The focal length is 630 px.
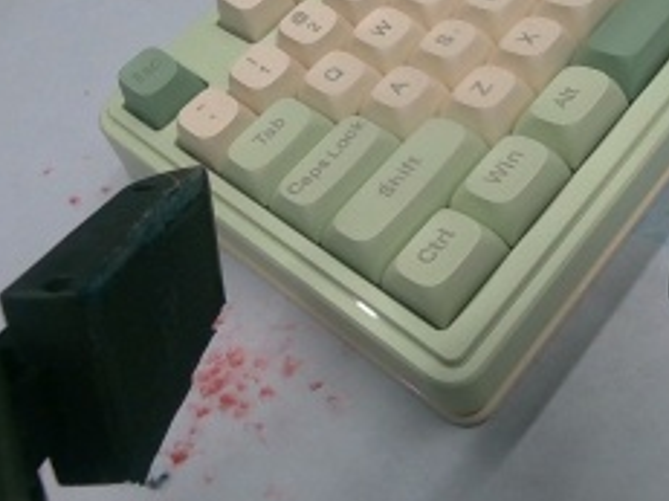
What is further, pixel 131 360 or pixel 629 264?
pixel 629 264

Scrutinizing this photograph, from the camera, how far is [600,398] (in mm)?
127

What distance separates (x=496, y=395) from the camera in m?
0.130

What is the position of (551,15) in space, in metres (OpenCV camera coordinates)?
(0.055, -0.059, 0.153)

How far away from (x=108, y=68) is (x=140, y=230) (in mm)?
200

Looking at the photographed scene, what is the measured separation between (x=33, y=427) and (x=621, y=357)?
0.110 metres

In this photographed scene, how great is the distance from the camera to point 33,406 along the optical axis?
76 millimetres

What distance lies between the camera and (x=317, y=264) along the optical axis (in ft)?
0.466

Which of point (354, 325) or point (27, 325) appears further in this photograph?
point (354, 325)

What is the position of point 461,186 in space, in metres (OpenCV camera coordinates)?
(0.028, -0.014, 0.135)

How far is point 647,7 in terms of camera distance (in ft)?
0.467

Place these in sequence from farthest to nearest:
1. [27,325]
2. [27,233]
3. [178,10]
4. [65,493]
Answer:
[178,10], [27,233], [65,493], [27,325]

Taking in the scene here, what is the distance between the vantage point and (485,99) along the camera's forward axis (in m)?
0.142

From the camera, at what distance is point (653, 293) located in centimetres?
13.4

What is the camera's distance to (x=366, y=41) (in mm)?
165

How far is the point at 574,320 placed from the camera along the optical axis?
5.41 inches

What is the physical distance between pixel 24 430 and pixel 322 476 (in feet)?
0.267

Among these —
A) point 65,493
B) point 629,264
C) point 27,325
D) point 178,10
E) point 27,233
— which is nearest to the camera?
point 27,325

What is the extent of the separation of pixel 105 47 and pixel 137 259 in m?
0.219

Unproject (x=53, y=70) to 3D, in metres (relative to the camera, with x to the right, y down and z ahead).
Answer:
(-0.115, -0.075, 0.277)

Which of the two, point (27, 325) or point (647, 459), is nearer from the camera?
point (27, 325)

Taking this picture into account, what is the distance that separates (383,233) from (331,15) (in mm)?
73

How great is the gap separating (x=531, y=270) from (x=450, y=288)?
0.058ft
